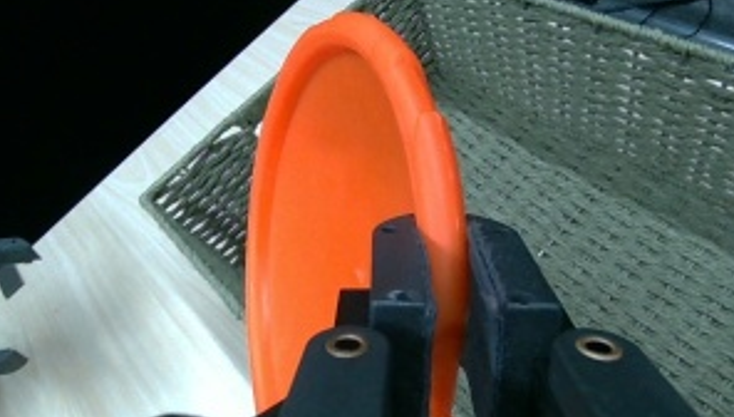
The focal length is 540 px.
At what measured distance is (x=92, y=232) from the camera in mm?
550

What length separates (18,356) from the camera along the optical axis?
0.370 m

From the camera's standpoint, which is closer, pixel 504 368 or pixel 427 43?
pixel 504 368

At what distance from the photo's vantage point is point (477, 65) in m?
0.427

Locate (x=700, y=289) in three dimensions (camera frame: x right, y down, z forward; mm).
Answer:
(200, 48, 313)

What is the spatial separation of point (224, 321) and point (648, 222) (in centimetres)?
32.1

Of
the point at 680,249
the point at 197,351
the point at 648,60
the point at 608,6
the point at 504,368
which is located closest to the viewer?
the point at 504,368

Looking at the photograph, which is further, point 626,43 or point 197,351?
point 197,351

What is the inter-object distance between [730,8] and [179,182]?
1.459 m

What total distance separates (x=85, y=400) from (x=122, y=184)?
0.224m

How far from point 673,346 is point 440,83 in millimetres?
278

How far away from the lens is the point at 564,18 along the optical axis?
318mm

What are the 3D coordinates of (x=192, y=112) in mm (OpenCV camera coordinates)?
(-189, -103, 591)

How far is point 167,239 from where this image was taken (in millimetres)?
506

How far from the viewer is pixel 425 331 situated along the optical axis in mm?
73

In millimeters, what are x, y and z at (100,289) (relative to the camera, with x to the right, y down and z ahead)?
(-247, 75, 505)

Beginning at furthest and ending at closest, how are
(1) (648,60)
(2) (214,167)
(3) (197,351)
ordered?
(3) (197,351), (2) (214,167), (1) (648,60)

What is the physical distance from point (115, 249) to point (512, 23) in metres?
0.411

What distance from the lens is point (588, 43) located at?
318 millimetres

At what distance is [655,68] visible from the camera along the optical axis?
29.3cm

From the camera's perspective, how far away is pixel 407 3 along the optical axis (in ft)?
1.368

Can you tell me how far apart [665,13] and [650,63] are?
129.6 centimetres

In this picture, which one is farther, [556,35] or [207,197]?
[207,197]
